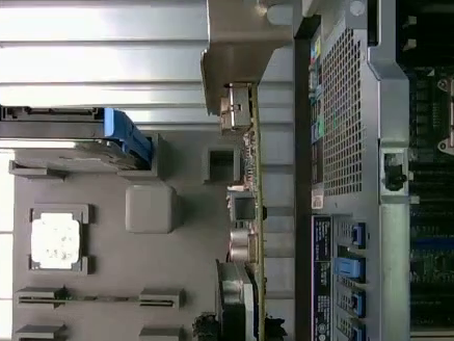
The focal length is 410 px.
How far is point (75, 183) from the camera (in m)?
0.382
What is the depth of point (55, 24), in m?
0.389
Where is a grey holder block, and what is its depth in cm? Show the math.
Pixel: (33, 337)
Opposite edges: (14, 337), (63, 337)
Size in the image = 63 − 14 = 49 px
Physical size ≈ 4.2 cm
Distance from the camera = focal length × physical size ÷ size in the image = 410 × 4.2 ÷ 49 = 35.1 cm
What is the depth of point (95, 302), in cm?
38.0
